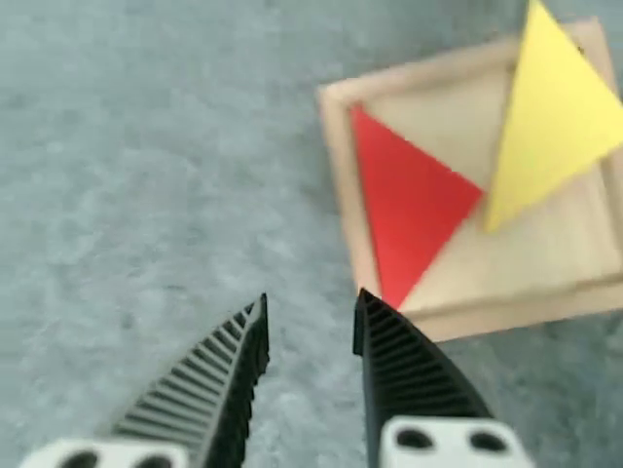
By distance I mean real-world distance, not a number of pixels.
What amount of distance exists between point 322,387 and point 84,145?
0.157m

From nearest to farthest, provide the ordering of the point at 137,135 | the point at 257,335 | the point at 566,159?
the point at 257,335 < the point at 566,159 < the point at 137,135

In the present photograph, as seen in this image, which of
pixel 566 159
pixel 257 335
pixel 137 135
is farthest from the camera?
pixel 137 135

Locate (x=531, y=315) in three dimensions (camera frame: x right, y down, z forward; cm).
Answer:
(9.0, 3.2, 18.1)

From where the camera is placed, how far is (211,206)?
0.652 feet

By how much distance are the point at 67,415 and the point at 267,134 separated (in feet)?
0.545

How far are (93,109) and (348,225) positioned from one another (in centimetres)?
13.0

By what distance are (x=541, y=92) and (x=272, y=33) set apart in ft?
0.378

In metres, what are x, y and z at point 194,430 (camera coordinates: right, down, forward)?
(-0.021, 0.034, 0.079)

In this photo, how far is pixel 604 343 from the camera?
178 millimetres

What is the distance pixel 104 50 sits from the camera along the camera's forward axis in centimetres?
20.5

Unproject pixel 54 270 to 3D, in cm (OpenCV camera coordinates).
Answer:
(-12.2, 1.6, 21.1)

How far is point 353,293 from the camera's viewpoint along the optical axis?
0.628ft

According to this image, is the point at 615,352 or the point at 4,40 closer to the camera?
the point at 615,352

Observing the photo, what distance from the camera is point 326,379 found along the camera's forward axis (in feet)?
0.639

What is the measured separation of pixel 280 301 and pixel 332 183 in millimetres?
57

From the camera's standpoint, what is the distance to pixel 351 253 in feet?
0.626

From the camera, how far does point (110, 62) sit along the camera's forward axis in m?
0.205

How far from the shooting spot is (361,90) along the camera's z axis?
189 mm

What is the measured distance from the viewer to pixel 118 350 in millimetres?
208

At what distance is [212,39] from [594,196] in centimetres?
17.4

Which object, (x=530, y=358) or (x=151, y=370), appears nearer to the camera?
(x=530, y=358)

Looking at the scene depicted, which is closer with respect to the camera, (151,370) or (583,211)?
(583,211)
